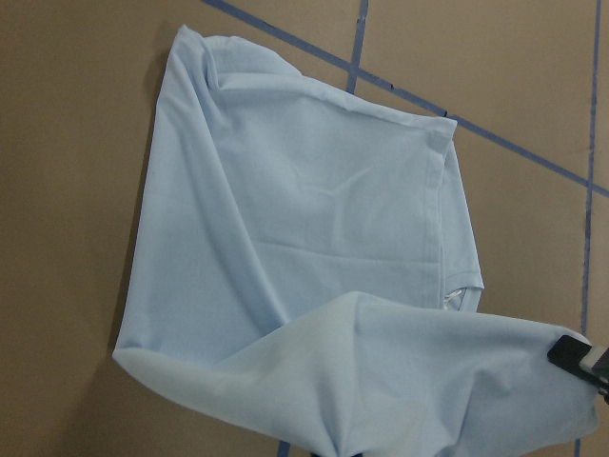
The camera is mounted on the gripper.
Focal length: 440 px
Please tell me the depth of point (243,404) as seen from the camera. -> The camera is 284 mm from point (243,404).
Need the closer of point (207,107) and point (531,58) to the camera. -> Point (207,107) is nearer the lens.
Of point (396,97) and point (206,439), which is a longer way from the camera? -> My answer is point (396,97).
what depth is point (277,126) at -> That's 407 mm.
